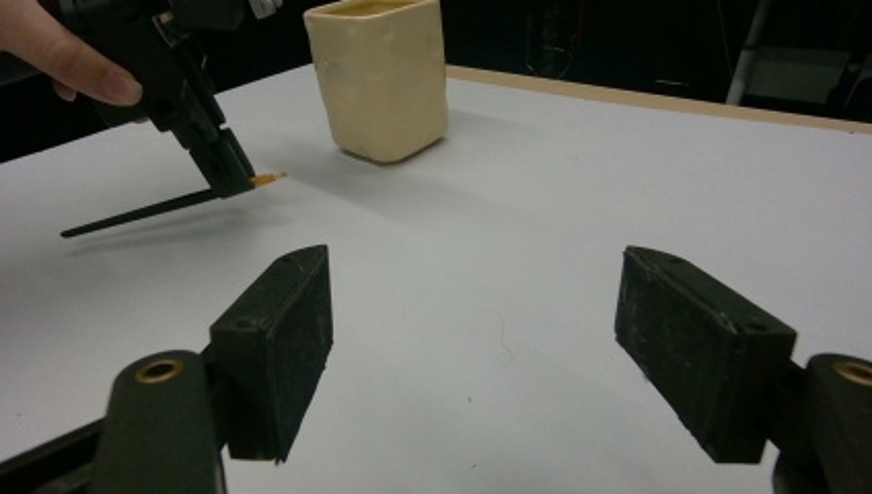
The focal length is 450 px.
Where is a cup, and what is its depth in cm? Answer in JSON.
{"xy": [377, 46], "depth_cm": 29.2}
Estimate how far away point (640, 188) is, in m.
0.29
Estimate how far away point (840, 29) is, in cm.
126.2
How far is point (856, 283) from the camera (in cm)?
20.7
